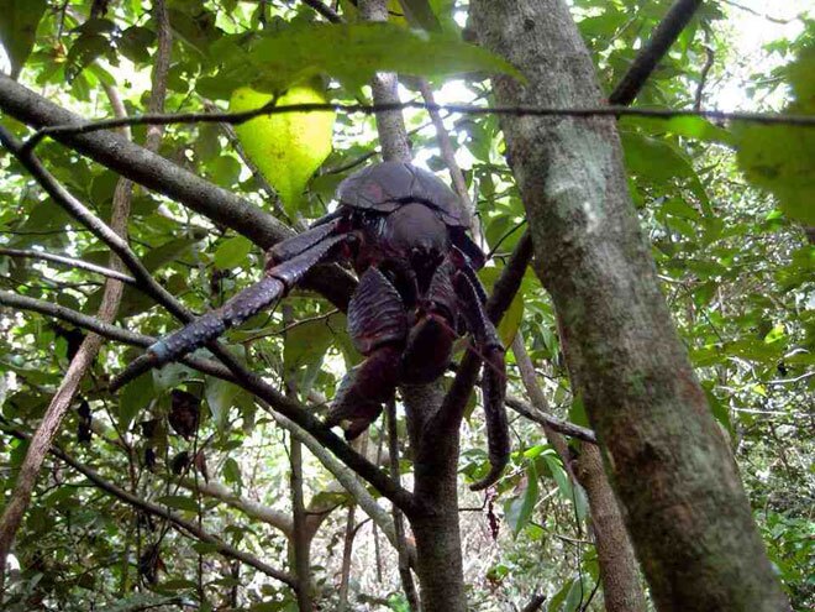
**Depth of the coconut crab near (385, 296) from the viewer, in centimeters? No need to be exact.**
~85 cm.

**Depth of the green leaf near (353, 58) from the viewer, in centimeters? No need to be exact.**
~58 cm.

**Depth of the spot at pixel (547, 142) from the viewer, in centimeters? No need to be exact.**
~66 cm.

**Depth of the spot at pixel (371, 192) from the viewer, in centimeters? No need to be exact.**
~91 cm.

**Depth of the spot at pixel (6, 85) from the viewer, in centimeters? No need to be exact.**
~85 cm.

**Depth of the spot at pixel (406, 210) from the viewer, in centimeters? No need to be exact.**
~89 cm.

